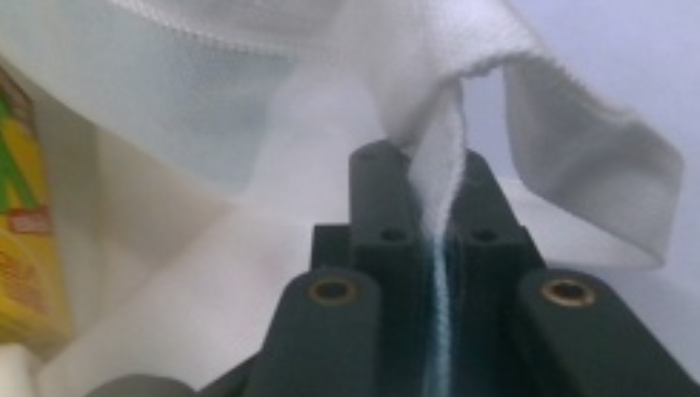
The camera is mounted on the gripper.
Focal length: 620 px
**Question:** Estimate the camera's range to the point at (652, 55). (Unit: inches)
**Answer:** 8.8 inches

**Question:** depth of the point at (487, 327)
(Unit: inches)
**Answer:** 3.1 inches

**Question:** I want to know how far the point at (70, 358) is from the camera. (Unit: inches)
**Answer:** 6.8 inches

**Question:** how far is it the point at (661, 115) to the point at (352, 315)
(Unit: inches)
**Answer:** 7.2 inches

